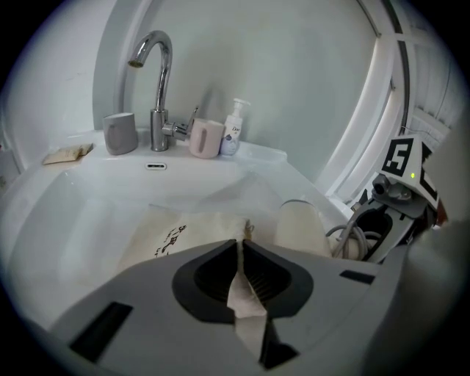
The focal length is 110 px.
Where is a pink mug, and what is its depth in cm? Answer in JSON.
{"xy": [208, 132], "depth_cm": 24.2}
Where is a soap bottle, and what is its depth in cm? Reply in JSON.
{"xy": [229, 147], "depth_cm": 32.2}
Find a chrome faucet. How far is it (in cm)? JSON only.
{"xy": [162, 129], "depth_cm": 22.8}
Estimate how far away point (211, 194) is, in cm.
33.8
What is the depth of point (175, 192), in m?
0.291
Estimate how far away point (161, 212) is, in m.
0.264
